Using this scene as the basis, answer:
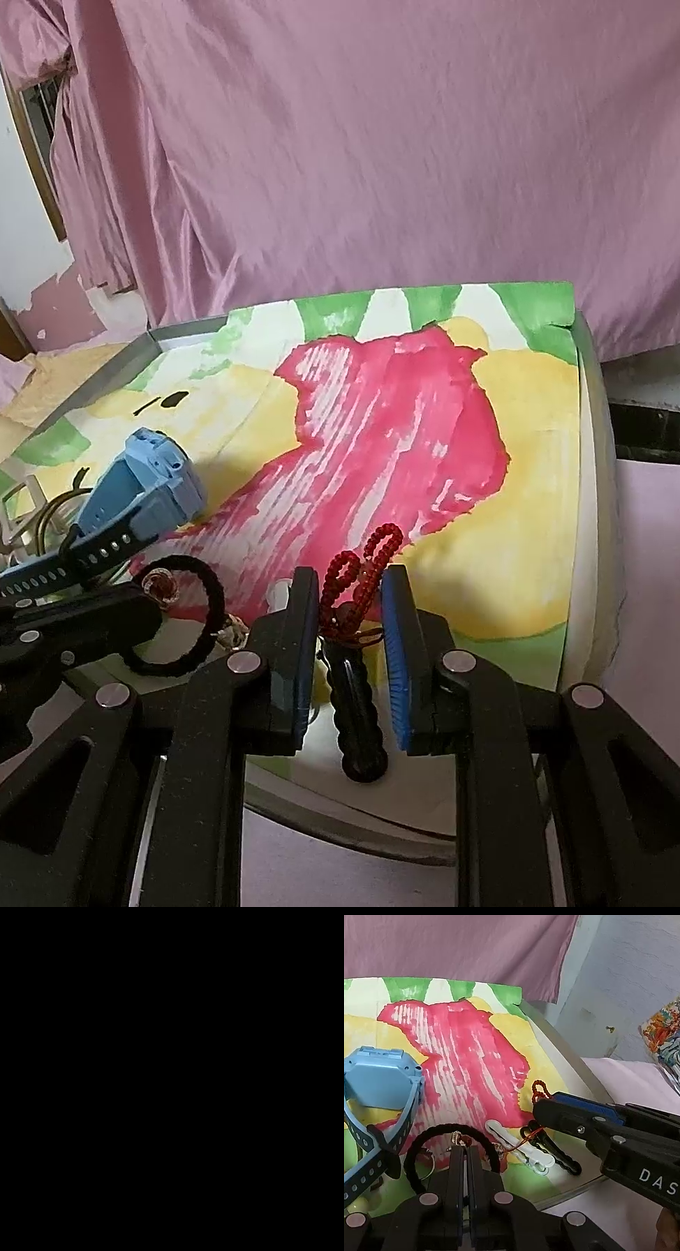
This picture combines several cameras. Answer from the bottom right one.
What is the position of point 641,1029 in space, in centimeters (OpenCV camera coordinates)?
(62.5, -25.1, 96.2)

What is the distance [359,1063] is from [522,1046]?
182 millimetres

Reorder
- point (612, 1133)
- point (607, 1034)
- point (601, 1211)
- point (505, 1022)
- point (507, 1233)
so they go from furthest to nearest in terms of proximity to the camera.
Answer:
point (607, 1034), point (505, 1022), point (601, 1211), point (612, 1133), point (507, 1233)

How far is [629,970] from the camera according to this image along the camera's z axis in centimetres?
98.1

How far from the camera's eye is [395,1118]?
140mm

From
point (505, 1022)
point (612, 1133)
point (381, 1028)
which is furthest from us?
point (505, 1022)

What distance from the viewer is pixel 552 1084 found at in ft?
0.771

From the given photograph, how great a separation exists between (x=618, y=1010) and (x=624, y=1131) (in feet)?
3.805

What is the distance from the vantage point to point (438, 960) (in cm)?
75.8

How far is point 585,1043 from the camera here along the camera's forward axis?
1.285 m

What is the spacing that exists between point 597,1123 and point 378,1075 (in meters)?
0.128

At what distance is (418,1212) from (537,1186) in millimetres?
98

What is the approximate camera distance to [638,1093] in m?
0.317

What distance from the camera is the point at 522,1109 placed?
194mm

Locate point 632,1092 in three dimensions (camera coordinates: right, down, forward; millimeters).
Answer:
(178, 11, 310)

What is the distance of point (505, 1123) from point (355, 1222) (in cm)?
13.0

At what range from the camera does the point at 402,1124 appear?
10.0 centimetres

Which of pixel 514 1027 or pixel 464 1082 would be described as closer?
pixel 464 1082

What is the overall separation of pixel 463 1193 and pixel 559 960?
118.5cm

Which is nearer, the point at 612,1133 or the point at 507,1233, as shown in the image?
the point at 507,1233

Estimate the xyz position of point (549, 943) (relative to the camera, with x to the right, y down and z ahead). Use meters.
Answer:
(0.204, -0.635, 0.936)

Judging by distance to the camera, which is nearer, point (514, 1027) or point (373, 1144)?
point (373, 1144)

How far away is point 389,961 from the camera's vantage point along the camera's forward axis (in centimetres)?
66.1
